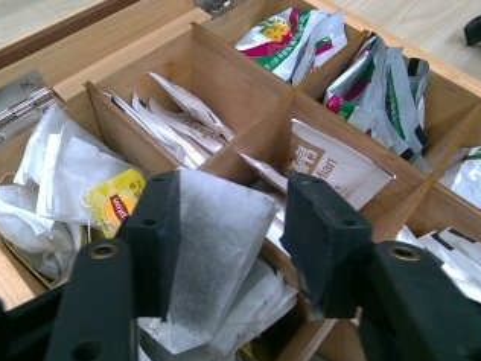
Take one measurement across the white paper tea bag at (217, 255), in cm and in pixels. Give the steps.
Real span: about 5.0 cm
Edges: (206, 341), (228, 181)
Apparent span = sqrt((228 - 206)^2 + (341 - 181)^2) = 162 px
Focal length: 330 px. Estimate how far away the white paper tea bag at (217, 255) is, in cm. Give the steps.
Distance = focal length * real span / apparent span = 330 * 5.0 / 162 = 10.2 cm
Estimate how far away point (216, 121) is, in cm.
16.5
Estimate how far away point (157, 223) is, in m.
0.073
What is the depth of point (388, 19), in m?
0.322
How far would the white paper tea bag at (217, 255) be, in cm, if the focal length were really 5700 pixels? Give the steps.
Distance = focal length * real span / apparent span = 5700 * 5.0 / 162 = 175.9 cm
